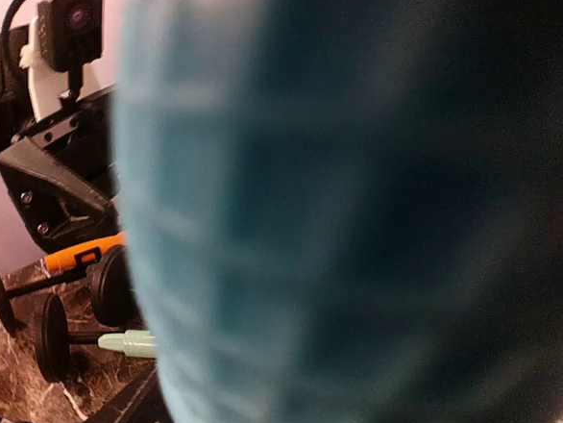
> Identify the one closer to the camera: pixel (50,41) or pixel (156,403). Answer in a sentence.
Looking at pixel (50,41) and pixel (156,403), what sits nearer the lens is pixel (156,403).
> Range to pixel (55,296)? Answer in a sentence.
Pixel (55,296) appears at a camera distance of 32.1 cm.
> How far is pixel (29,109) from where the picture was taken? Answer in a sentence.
The z-distance from the camera to pixel (29,109) is 20.6 cm.
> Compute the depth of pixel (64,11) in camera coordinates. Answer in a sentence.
The camera sees pixel (64,11) at a depth of 12.6 cm.
